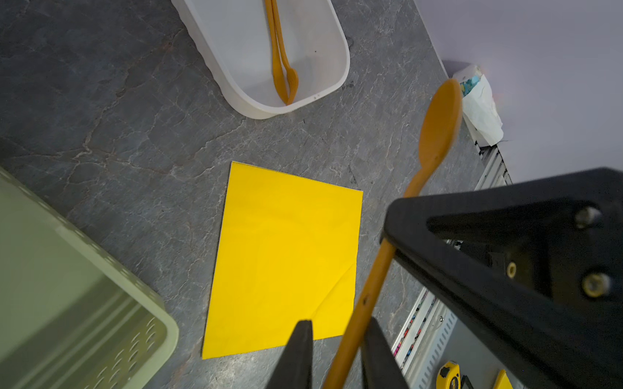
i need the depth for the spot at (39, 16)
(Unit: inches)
9.2 in
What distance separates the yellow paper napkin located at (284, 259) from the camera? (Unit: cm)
32.3 cm
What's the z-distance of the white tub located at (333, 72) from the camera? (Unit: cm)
32.4 cm
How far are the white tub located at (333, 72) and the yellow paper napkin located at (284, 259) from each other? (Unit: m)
0.237 m
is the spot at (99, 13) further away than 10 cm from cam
Yes
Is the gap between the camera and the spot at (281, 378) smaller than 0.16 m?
Yes
